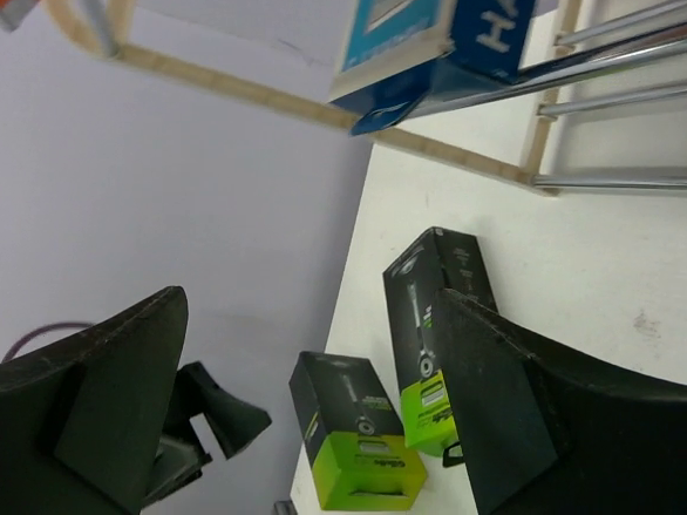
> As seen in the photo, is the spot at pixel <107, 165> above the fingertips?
Yes.
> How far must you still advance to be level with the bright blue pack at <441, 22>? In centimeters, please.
7.7 centimeters from the fingertips.
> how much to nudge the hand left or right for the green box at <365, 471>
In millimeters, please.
Should be 56 millimeters right.
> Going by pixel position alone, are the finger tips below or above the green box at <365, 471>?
In the photo, the finger tips are above the green box at <365, 471>.
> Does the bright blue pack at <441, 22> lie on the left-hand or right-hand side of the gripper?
Easy: right.
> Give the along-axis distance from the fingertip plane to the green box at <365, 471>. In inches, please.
Close to 1.0 inches.
